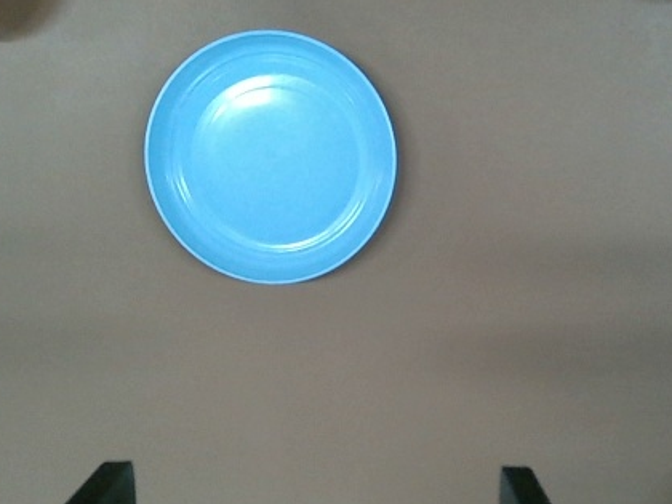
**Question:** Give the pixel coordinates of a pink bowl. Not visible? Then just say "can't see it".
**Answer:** can't see it

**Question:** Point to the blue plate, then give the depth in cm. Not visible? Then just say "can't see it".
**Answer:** (272, 157), 50.9 cm

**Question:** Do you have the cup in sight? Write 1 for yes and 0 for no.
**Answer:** 0

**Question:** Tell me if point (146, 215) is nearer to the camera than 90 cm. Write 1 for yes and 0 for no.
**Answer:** 1

